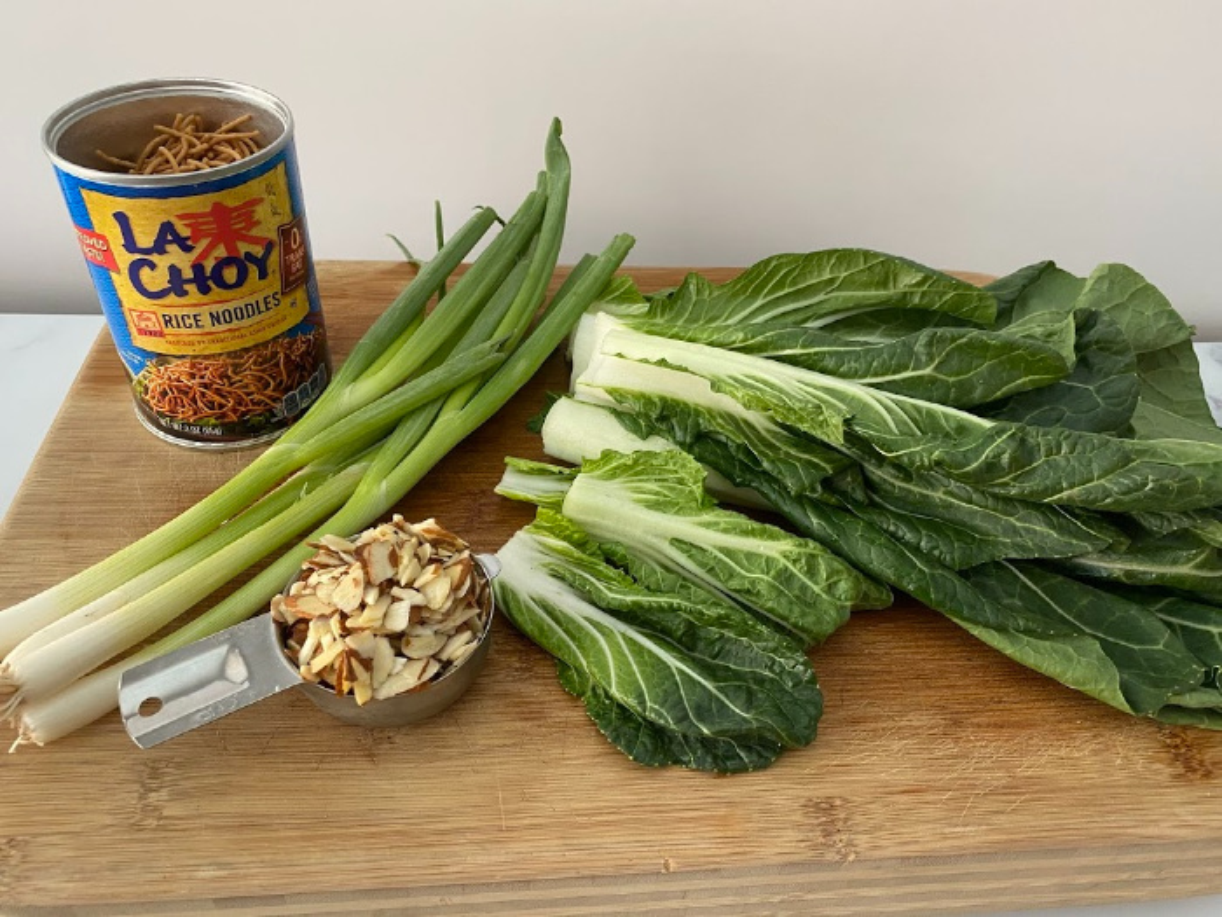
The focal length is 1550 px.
For a two-finger grasp, how wide is the pile of sliced almonds? (in inches)
Answer: 2.4 inches
which is bigger between the can of rice noodles seen at <196, 254> and the can rim
Answer: The can of rice noodles
Would you say the can of rice noodles seen at <196, 254> is wider than 4 inches? True or false?
Answer: False
Which sits closer to the camera, the pile of sliced almonds or the can rim, in this frame?
Answer: The pile of sliced almonds
Find the distance between the can of rice noodles seen at <196, 254> and the camera. (in inches)
Answer: 19.2 inches
